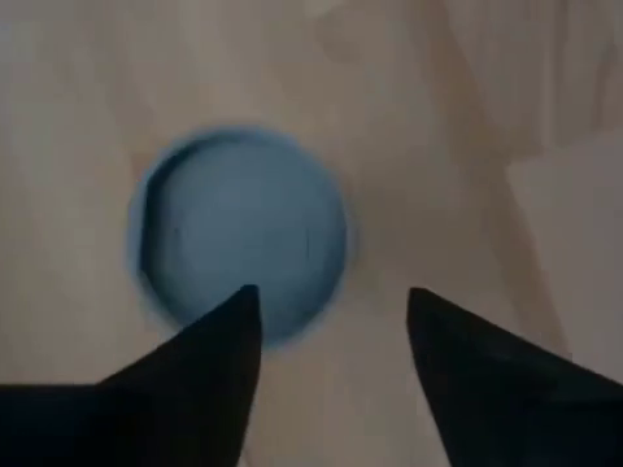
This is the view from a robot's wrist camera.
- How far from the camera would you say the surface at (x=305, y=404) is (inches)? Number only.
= 7
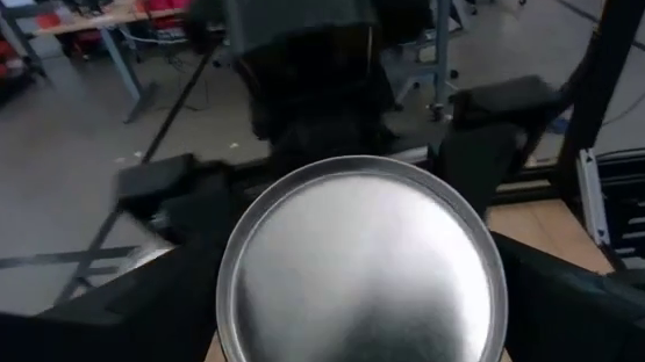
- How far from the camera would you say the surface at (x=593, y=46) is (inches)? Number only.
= 20
